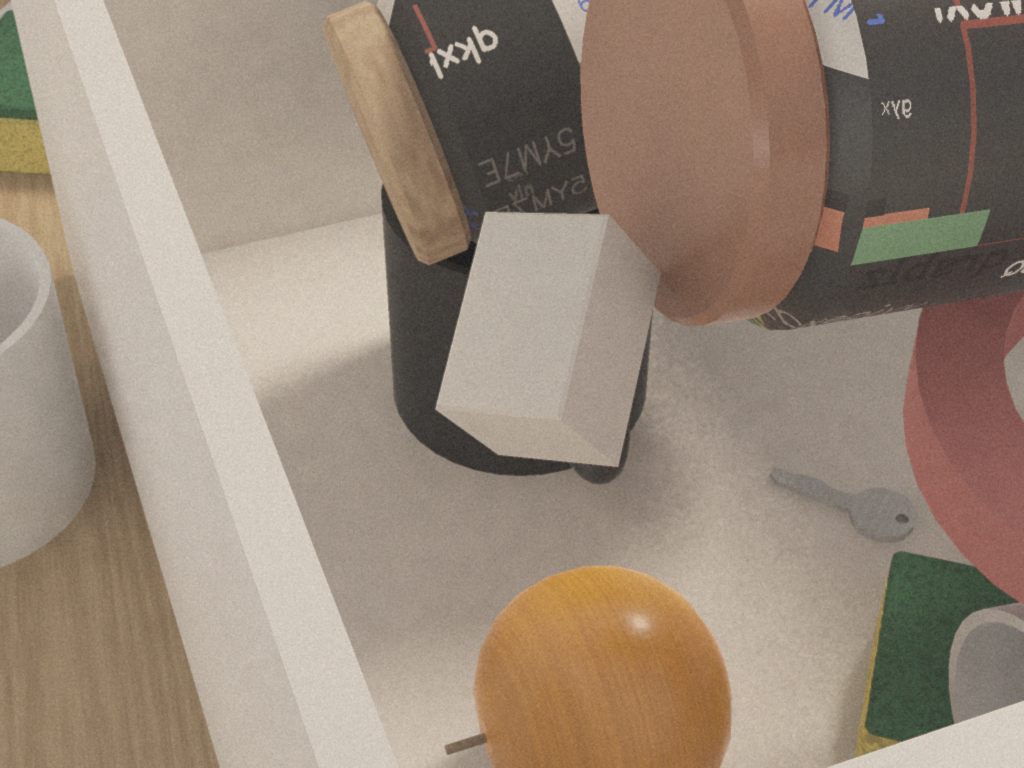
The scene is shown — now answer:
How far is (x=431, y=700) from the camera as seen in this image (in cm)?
45.9

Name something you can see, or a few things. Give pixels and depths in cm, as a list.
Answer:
- block (550, 337): 30.4 cm

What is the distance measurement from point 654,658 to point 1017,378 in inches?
8.56

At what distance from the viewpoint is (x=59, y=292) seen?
0.59 meters

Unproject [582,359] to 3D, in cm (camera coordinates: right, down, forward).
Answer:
(1.3, -0.4, 30.3)

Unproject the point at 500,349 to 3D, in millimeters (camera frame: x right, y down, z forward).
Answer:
(-2, -6, 307)

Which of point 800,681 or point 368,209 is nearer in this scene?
point 800,681

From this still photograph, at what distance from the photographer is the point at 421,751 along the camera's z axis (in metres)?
0.45

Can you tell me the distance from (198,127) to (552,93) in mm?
182

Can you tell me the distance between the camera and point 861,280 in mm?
307

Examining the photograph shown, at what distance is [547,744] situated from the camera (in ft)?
1.28

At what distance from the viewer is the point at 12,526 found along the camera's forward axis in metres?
0.49

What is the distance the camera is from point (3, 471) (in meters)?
0.47

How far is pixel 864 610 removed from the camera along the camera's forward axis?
482 millimetres

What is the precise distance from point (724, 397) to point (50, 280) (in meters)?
0.21

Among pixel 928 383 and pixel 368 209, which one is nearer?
pixel 928 383

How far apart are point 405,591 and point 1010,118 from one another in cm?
24.7

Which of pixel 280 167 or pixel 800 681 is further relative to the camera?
pixel 280 167
